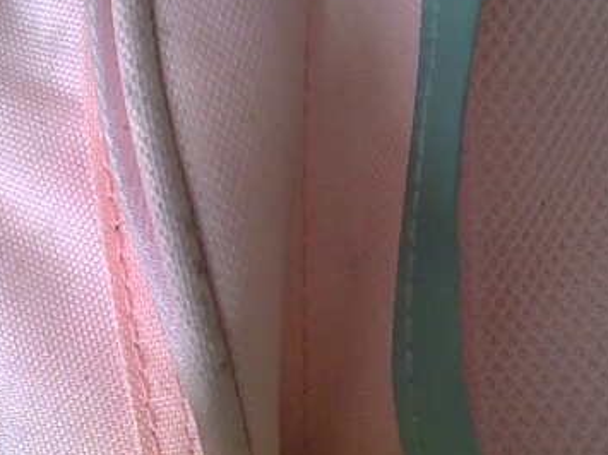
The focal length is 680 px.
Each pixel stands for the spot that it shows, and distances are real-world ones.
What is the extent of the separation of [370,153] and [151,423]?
47 mm

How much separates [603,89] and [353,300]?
4.4 cm

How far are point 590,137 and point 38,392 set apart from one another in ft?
0.280

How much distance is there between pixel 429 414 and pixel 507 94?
44 mm

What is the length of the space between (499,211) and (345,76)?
0.091ft

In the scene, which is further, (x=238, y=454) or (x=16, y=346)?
(x=16, y=346)

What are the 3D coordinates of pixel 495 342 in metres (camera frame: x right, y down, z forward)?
(0.026, 0.016, 0.094)

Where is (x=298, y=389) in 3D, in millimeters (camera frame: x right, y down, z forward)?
(-1, 22, 91)

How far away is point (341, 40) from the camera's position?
94 mm

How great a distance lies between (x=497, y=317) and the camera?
0.310ft

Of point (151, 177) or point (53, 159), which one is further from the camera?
point (53, 159)

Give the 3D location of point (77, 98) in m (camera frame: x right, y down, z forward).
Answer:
(-0.032, -0.019, 0.095)

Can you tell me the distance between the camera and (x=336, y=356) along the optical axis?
9.3cm

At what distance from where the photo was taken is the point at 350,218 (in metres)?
0.093

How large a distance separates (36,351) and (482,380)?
0.207ft

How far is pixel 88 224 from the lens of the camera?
0.307 ft

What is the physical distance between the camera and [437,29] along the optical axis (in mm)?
92

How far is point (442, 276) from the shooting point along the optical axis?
0.300 feet

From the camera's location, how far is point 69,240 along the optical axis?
0.095m

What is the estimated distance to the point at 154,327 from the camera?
8.9 centimetres
